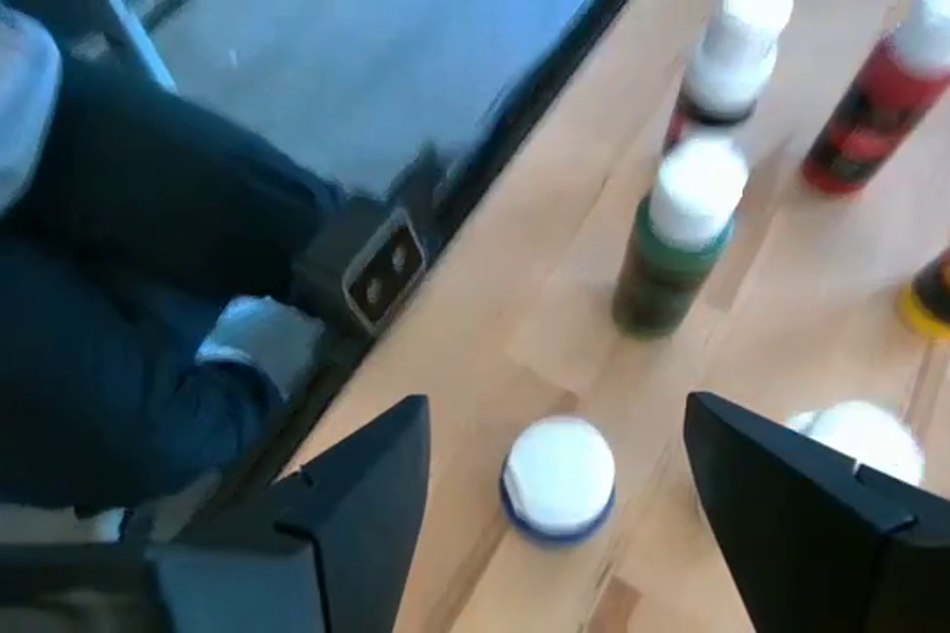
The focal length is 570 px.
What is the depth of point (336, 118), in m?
1.39
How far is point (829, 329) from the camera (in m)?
0.26
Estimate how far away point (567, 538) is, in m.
0.15
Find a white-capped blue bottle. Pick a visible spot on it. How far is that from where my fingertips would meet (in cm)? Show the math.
Where the fingertips would meet: at (569, 413), depth ≈ 10.9 cm
White-capped blue bottle: at (556, 479), depth ≈ 14.1 cm
Ahead = object depth - fingertip depth = 14.1 - 10.9 = 3.2 cm
Right of the fingertips ≈ 0.0 cm
Down from the fingertips ≈ 2.2 cm
Distance = sqrt(ahead^2 + right^2 + down^2) = sqrt(3.2^2 + 0.0^2 + 2.2^2) = 3.9 cm
